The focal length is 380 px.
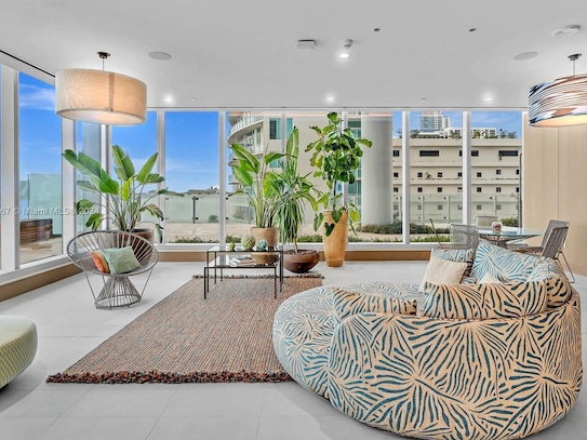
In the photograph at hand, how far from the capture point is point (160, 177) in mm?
5937

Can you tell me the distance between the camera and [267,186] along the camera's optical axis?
6.27 m

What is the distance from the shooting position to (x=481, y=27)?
3.53 metres

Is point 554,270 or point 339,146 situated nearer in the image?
point 554,270

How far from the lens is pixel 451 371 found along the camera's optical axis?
1.76 metres

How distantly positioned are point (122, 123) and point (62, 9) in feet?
4.57

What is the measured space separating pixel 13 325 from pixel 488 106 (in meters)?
7.07

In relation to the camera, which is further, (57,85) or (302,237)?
(302,237)

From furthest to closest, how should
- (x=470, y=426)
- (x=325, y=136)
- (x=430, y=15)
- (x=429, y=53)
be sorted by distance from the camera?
1. (x=325, y=136)
2. (x=429, y=53)
3. (x=430, y=15)
4. (x=470, y=426)

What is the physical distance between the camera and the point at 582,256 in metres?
5.52

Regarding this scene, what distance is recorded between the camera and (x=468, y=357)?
1.76 metres

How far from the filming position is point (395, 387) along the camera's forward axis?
181cm

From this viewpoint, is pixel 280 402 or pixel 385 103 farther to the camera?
pixel 385 103

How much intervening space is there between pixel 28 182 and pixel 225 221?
311 cm

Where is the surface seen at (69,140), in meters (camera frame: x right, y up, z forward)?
(-3.47, 1.25, 6.02)

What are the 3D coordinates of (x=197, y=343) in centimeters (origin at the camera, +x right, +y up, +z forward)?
(-77, -99, 311)

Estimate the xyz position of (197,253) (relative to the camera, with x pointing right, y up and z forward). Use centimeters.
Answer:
(-179, -62, 719)

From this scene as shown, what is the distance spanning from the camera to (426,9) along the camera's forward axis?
10.6 feet

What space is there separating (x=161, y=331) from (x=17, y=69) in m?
3.83

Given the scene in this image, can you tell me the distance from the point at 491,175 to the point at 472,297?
6228 millimetres

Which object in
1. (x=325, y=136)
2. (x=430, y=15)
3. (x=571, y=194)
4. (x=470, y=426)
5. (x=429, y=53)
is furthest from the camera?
(x=325, y=136)

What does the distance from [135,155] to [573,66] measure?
695 centimetres

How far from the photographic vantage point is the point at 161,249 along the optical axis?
7277mm
